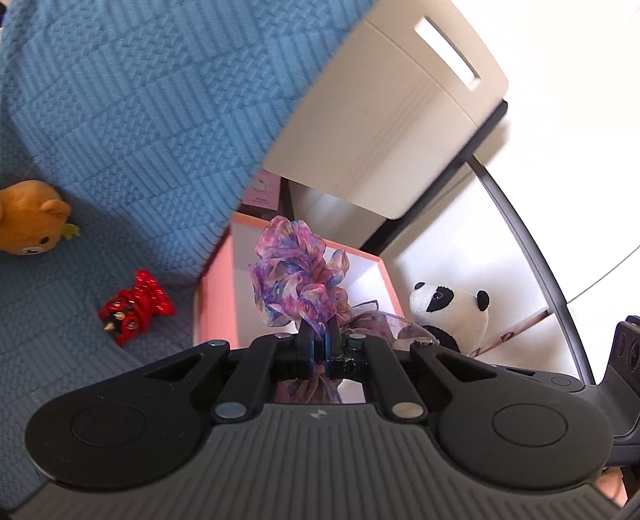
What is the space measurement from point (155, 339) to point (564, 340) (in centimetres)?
62.1

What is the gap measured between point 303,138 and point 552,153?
50.0 centimetres

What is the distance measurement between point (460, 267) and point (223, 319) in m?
0.457

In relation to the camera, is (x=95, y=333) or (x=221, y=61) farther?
(x=95, y=333)

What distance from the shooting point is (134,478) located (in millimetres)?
35

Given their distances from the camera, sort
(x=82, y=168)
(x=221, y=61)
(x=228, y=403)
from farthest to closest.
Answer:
1. (x=82, y=168)
2. (x=221, y=61)
3. (x=228, y=403)

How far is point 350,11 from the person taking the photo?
0.660ft

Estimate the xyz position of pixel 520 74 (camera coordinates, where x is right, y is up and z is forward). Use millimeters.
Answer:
(489, 434, 517)

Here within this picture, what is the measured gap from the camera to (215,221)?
1.105 ft

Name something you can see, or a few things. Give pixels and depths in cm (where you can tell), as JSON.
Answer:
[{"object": "purple-pink chiffon scrunchie", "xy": [298, 276]}, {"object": "blue quilted cover", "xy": [120, 120], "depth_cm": 23.3}, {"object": "pink box", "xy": [212, 304], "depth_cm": 35.4}, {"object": "red toy", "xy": [134, 306], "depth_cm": 30.2}, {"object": "brown bear plush", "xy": [32, 218]}]

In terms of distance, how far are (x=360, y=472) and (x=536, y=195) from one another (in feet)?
2.028

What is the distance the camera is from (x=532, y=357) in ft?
1.326

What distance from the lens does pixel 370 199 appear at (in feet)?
1.603

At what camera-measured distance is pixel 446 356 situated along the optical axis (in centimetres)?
8.7

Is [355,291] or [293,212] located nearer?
[355,291]

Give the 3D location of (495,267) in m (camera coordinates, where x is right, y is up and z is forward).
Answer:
(0.329, -0.027, 0.498)

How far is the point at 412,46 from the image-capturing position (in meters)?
0.307

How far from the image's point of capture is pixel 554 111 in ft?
1.458
